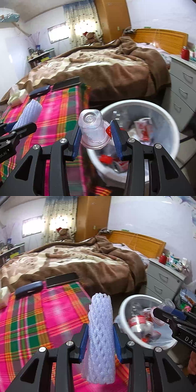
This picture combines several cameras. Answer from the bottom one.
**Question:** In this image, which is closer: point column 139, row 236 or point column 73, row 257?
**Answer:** point column 73, row 257

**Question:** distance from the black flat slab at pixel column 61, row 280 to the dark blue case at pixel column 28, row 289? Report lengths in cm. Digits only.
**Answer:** 15.4

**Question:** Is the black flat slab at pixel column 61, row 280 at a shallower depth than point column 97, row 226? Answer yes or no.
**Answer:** yes

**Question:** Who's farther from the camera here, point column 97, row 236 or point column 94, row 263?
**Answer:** point column 97, row 236

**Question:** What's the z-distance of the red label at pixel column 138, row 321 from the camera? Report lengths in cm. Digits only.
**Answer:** 25.2

